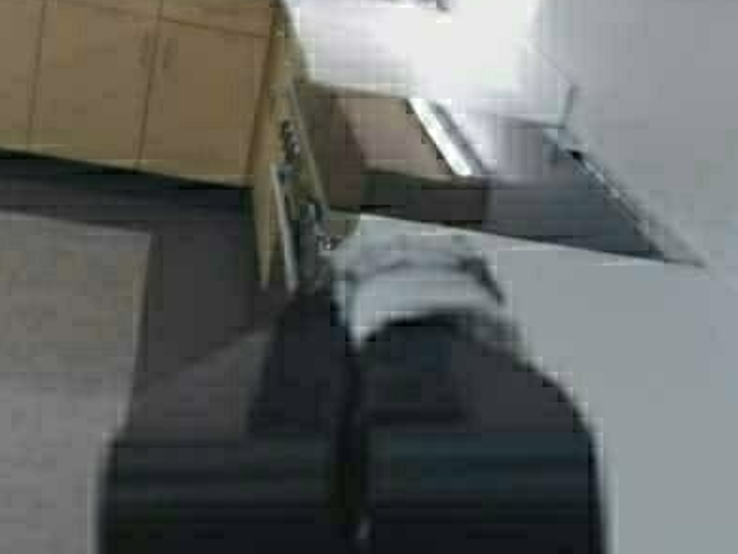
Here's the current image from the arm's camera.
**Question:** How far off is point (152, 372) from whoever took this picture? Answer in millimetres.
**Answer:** 2858

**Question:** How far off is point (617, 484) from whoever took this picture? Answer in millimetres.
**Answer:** 1226

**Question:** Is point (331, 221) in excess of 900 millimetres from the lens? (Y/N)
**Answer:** Y.

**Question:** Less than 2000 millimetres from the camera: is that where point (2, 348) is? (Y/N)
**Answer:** N.

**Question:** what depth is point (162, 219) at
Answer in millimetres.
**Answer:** 3791

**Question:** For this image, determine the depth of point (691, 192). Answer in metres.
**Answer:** 2.108

